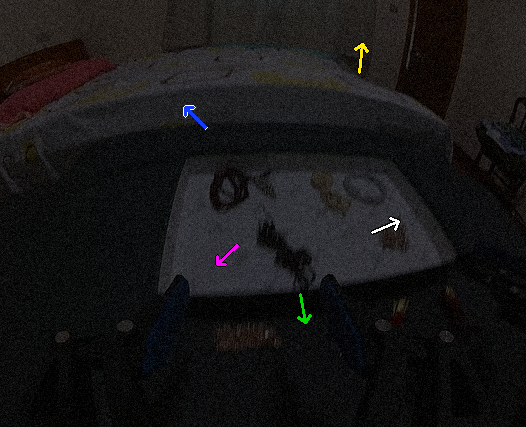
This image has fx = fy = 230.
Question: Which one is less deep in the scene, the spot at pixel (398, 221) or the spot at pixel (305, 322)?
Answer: the spot at pixel (305, 322)

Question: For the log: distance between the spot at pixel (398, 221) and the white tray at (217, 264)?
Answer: 0.214 metres

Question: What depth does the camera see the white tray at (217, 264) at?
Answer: 0.219 metres

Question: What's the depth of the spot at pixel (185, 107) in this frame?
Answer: 0.485 metres

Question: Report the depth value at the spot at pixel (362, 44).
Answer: 1.413 metres

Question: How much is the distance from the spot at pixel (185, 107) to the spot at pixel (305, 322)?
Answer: 0.506 metres

